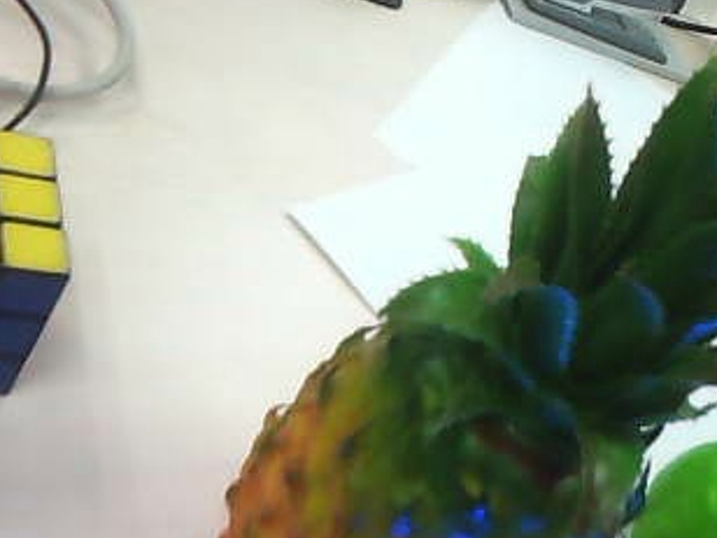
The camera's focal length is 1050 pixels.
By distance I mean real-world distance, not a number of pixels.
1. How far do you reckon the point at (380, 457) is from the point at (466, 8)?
As the crow flies, the point at (380, 457) to the point at (466, 8) is 50.5 cm.
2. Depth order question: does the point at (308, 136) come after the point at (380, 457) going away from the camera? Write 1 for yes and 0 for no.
1
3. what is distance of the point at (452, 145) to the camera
The z-distance from the camera to the point at (452, 145) is 57.5 cm.
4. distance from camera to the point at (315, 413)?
The z-distance from the camera to the point at (315, 413) is 27.7 cm.
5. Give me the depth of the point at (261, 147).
The z-distance from the camera to the point at (261, 147) is 49.4 cm.
